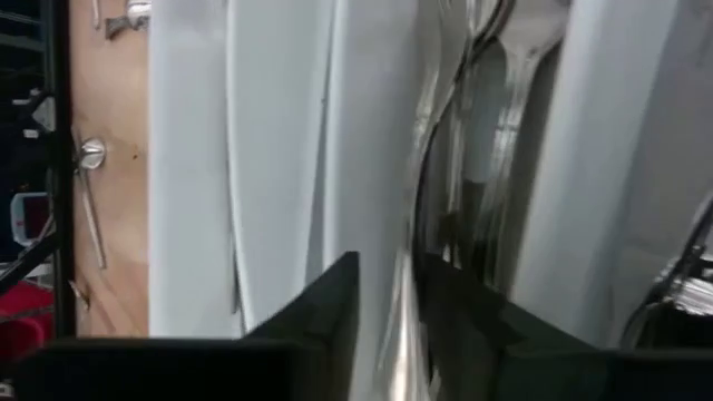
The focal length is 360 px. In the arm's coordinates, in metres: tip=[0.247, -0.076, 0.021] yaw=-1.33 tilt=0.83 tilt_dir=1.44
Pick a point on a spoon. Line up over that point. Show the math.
Spoon: at (533, 31)
Spot straight below the gripper: (395, 263)
Offset right in the picture ≈ 0.039 m
Offset up in the picture ≈ 0.058 m
Picture right, in the arm's axes = (cos(yaw), sin(yaw)) = (cos(-1.33), sin(-1.33)) = (0.238, -0.971)
Picture up, in the arm's axes = (-sin(yaw), cos(yaw)) = (0.971, 0.238)
Move = offset right × picture right + offset up × picture up = 0.039 × (0.238, -0.971) + 0.058 × (0.971, 0.238) = (0.066, -0.024) m
New position = tip + move = (0.247, -0.076) + (0.066, -0.024) = (0.313, -0.100) m
Length of the move = √(0.066² + (-0.024)²) = 0.070 m
Lined up already (within 0.02 m)? 0.070 ≥ 0.02, so no
